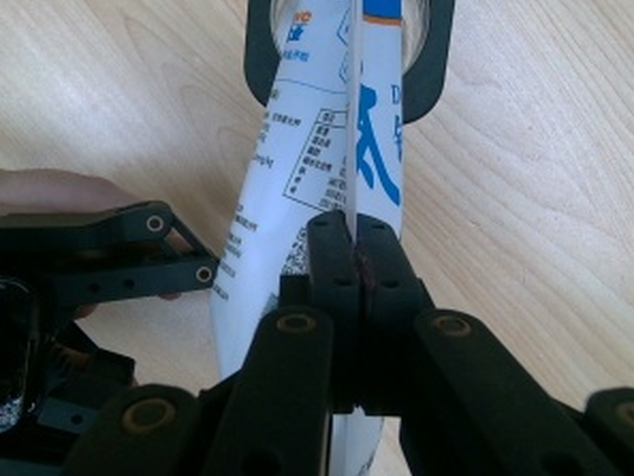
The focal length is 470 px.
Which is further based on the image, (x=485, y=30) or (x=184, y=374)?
(x=184, y=374)

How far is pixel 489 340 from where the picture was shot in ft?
0.230

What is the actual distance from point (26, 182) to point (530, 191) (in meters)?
0.243

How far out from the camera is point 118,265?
5.69 inches

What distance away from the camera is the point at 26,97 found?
24.8 centimetres

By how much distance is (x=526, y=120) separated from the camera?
25.1 centimetres

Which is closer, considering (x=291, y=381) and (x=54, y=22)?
(x=291, y=381)

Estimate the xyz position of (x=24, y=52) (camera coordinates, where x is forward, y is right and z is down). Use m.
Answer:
(0.244, -0.158, -0.100)

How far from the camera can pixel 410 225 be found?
26.1cm

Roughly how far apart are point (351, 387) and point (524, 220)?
0.212 meters

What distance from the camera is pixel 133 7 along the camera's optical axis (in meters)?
0.241

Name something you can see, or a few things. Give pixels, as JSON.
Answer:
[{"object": "black ring", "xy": [421, 75]}]

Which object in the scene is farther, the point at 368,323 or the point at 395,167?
the point at 395,167

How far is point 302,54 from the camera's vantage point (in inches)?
5.43

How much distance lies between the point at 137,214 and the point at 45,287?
0.035 m

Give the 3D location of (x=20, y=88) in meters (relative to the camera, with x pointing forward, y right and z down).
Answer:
(0.248, -0.162, -0.082)

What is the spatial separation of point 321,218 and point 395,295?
4.4cm

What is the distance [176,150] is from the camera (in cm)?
25.3
